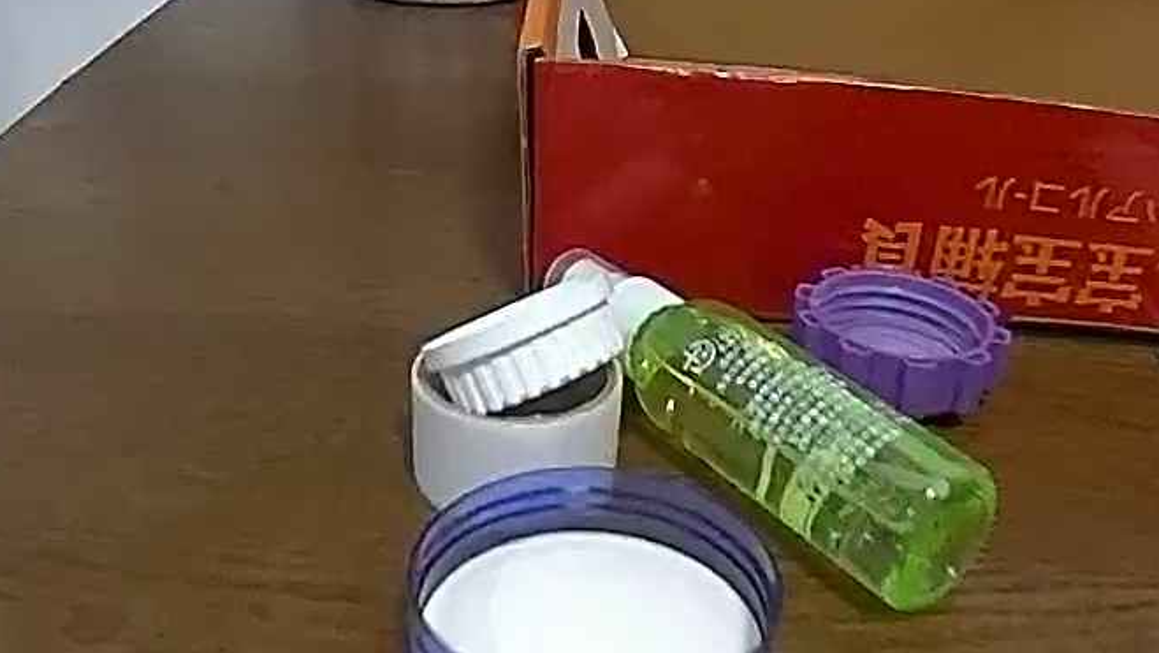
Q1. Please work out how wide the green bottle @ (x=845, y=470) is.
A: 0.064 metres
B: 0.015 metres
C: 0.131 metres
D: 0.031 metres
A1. D

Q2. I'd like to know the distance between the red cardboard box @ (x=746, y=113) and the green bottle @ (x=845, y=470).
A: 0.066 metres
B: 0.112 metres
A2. B

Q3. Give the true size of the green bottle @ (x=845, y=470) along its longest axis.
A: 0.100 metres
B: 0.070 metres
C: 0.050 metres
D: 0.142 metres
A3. A

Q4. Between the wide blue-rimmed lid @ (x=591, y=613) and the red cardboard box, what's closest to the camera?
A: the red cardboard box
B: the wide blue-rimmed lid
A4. B

